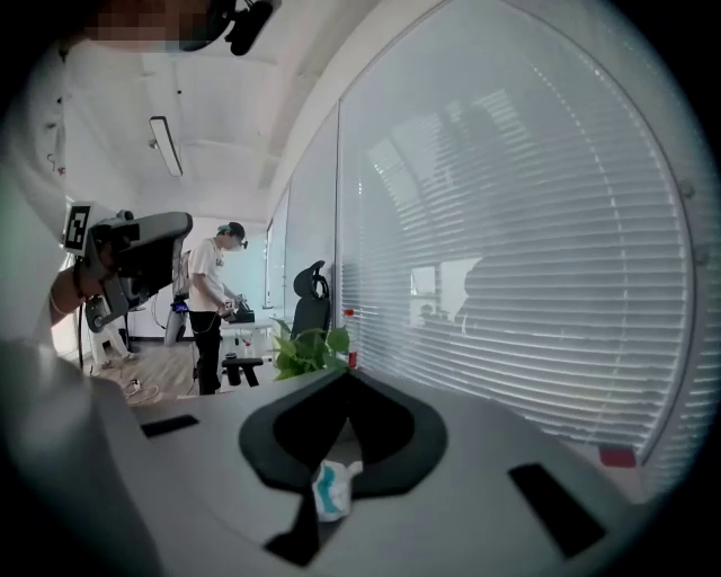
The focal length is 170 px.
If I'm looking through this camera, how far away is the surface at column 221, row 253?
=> around 135.2cm
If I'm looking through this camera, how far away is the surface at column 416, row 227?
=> around 47.9cm
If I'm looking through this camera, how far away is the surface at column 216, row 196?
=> around 276.2cm
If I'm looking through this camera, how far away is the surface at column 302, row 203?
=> around 132.8cm
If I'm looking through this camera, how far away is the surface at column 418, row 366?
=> around 47.4cm
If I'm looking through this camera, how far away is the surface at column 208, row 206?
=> around 270.7cm
